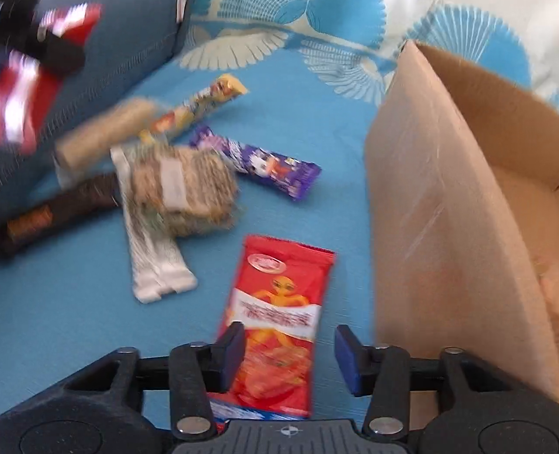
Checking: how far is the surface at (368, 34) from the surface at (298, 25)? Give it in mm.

111 millimeters

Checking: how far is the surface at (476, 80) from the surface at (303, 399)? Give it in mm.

308 millimeters

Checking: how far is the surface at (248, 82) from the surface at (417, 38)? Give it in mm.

289 millimeters

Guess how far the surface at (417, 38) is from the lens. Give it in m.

0.432 meters

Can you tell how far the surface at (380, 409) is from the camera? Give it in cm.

5.9 centimeters

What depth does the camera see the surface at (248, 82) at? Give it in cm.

39.2 centimeters

